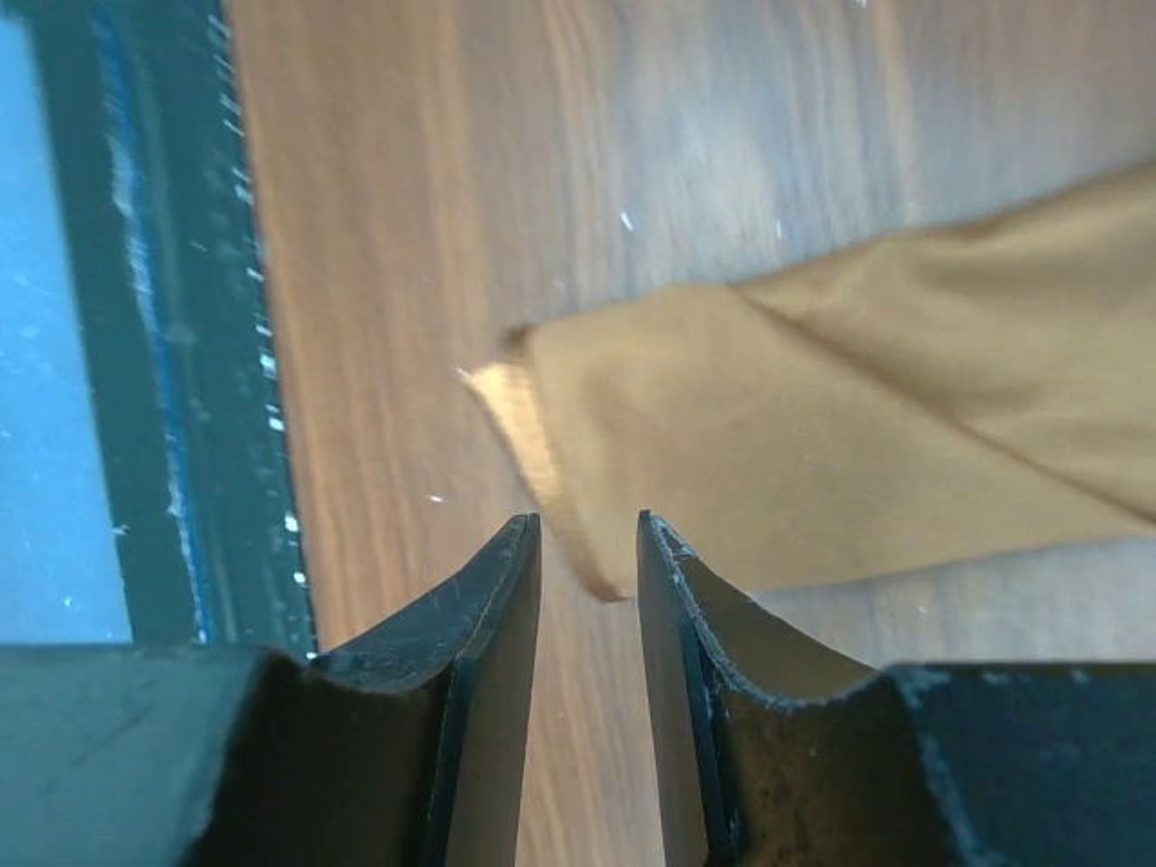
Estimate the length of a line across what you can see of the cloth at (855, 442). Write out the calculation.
Real span ≈ 8.6 cm
Opposite edges: (810, 263), (889, 573)
Apparent span = sqrt((889 - 810)^2 + (573 - 263)^2) = 320 px
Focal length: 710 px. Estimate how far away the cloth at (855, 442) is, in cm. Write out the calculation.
Distance from the camera = focal length * real span / apparent span = 710 * 8.6 / 320 = 19.1 cm
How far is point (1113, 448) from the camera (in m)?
0.18
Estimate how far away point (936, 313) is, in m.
0.18
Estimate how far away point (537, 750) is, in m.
0.26
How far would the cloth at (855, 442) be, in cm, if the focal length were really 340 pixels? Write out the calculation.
Distance from the camera = focal length * real span / apparent span = 340 * 8.6 / 320 = 9.1 cm
